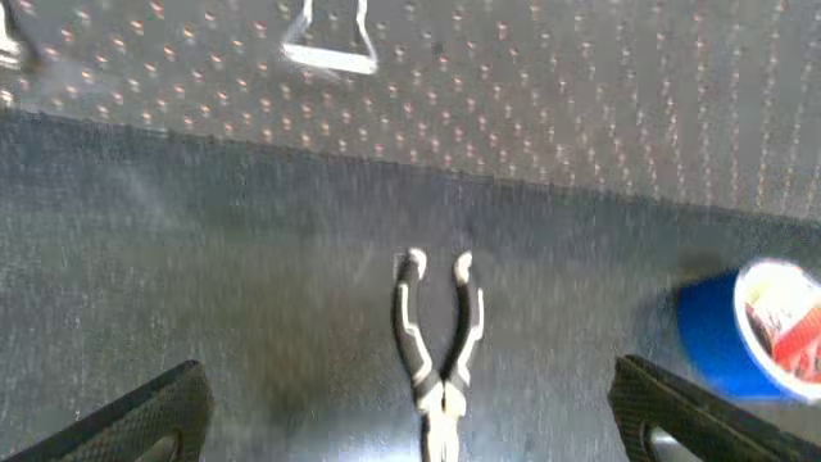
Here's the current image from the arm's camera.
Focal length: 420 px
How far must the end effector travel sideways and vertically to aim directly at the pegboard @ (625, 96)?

0.129m right; 0.034m up

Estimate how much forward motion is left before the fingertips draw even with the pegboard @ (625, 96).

0.214m

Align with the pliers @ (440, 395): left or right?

right

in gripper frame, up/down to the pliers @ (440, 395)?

0.131m down

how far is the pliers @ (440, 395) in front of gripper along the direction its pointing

0.115m

